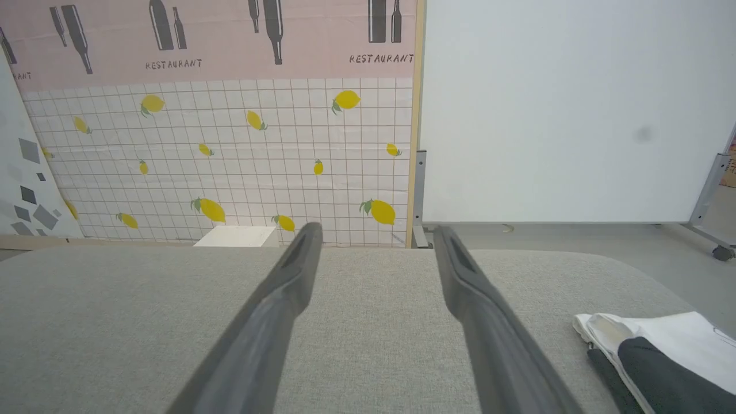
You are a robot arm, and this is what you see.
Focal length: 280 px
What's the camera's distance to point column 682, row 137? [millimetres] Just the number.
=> 952
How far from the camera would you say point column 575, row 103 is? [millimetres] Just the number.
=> 935
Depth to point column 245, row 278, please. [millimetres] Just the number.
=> 376
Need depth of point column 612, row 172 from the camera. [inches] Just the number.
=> 40
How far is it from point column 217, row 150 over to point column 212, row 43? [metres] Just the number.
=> 0.30
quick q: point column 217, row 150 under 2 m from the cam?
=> Yes.
